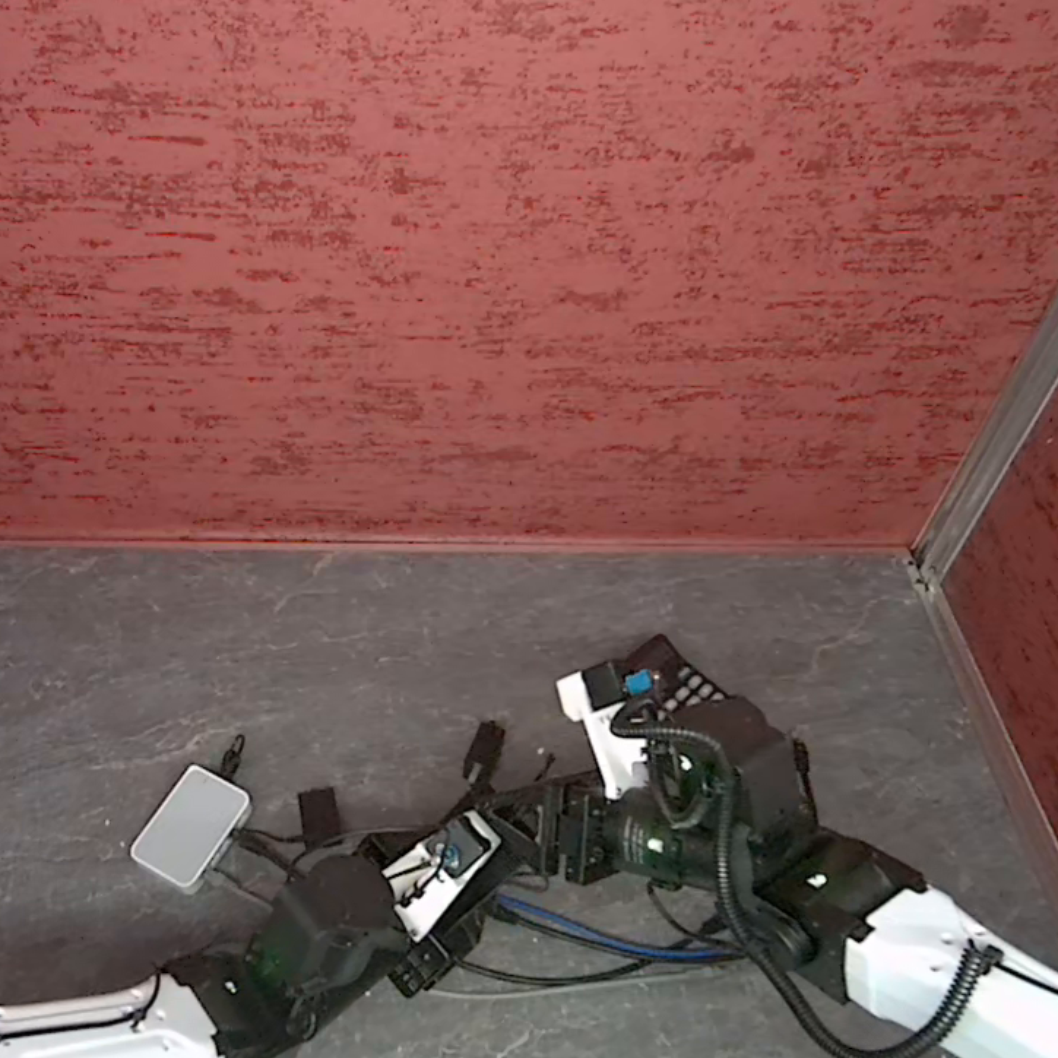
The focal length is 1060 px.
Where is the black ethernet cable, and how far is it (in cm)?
(252, 836), 98.0 cm
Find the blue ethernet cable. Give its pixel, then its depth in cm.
(541, 915), 94.7 cm
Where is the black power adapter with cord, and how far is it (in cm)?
(317, 808), 100.7 cm
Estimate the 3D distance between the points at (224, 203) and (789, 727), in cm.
74.7
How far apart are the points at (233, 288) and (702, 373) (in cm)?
48.0
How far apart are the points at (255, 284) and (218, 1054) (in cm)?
70.3
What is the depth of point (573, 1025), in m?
0.888
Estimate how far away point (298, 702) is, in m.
1.103
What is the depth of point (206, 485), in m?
1.202
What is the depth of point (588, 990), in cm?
91.0
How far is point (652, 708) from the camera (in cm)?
69.5
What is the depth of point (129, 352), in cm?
106.6
